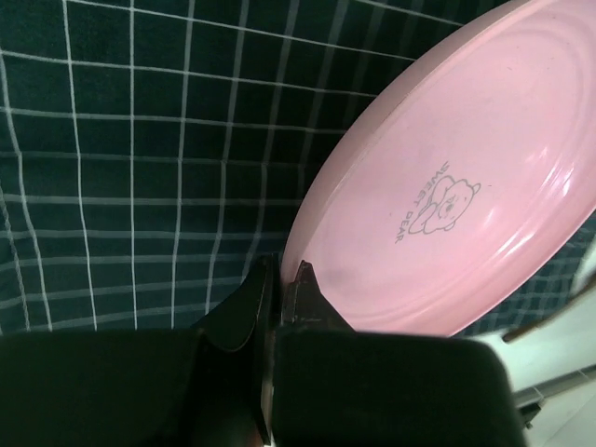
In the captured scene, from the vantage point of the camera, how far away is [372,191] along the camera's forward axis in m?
0.147

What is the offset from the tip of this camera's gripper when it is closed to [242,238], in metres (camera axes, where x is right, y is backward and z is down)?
(-0.020, -0.024, -0.011)

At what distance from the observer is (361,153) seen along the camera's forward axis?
0.337ft

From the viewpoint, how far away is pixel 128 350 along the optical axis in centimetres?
3.3

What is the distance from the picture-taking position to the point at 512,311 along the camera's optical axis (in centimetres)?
32.2

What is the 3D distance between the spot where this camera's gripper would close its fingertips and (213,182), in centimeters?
4.6

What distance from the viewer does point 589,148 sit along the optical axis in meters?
0.185

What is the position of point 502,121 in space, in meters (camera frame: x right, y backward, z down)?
(0.087, -0.155, -0.045)

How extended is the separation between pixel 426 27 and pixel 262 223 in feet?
0.357

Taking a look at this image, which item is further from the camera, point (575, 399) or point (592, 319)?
point (575, 399)

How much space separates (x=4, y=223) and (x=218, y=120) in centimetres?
8.6

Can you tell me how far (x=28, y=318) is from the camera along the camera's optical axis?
155mm

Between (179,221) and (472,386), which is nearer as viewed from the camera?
(472,386)

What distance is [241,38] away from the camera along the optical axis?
0.127 meters

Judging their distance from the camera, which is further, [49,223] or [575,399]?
[575,399]

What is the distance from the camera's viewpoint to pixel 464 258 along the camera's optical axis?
0.722ft

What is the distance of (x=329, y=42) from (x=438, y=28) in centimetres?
5.0

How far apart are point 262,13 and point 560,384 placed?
2.269 feet

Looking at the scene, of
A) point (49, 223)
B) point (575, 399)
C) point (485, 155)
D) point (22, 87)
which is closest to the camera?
point (22, 87)

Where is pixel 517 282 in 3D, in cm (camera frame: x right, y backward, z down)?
(13.9, -23.0, 3.5)

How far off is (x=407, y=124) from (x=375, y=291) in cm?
10.4

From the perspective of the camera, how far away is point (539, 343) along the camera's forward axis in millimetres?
439

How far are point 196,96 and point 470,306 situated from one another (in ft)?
0.671

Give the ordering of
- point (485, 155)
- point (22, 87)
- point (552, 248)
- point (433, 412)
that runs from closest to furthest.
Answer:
point (433, 412)
point (22, 87)
point (485, 155)
point (552, 248)

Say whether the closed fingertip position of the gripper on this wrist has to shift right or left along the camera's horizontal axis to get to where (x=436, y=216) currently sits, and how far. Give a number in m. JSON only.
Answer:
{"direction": "right", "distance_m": 0.075}

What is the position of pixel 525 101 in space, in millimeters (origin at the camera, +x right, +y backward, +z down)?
(95, -151, -53)

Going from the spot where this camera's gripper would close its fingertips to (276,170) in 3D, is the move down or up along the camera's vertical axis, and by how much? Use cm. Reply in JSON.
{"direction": "up", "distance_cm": 4.1}
